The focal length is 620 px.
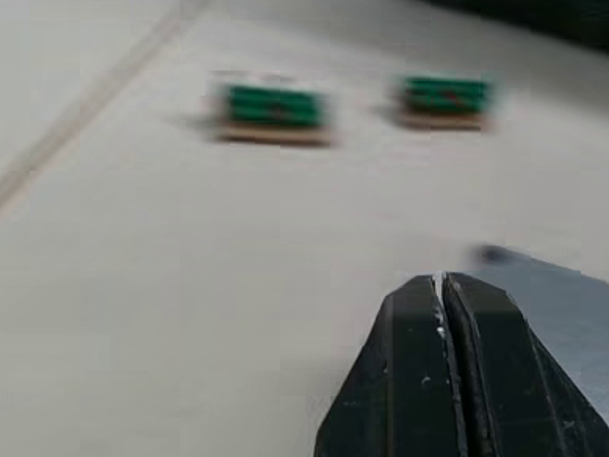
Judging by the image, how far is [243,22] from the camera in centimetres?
34.7

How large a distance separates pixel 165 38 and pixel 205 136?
0.275 ft

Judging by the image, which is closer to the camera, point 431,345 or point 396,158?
point 431,345

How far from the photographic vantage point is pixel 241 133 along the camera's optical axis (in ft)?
0.879

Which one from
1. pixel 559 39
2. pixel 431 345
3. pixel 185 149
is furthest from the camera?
pixel 559 39

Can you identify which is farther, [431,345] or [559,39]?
[559,39]

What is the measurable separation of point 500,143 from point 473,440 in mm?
250

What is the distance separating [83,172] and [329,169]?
0.100 metres

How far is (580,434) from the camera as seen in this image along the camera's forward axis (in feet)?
0.199

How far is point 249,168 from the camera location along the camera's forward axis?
267 mm

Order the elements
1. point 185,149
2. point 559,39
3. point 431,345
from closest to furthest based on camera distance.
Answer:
point 431,345 < point 185,149 < point 559,39

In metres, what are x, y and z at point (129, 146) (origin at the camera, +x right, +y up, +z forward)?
(-0.074, 0.035, 0.273)

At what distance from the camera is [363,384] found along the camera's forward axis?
70mm

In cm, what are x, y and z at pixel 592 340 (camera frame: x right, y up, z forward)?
(7.5, -2.9, 15.1)

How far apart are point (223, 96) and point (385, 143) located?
7.5 cm

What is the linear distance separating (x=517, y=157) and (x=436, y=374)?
0.241 m

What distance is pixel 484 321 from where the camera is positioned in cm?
7.3

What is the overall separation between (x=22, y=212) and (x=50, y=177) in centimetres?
2.0

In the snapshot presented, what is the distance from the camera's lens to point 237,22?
34.7 centimetres

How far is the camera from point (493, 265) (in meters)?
0.166

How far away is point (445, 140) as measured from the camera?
289 mm

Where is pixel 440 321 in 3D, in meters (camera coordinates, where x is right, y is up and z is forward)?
(0.017, -0.012, 0.075)
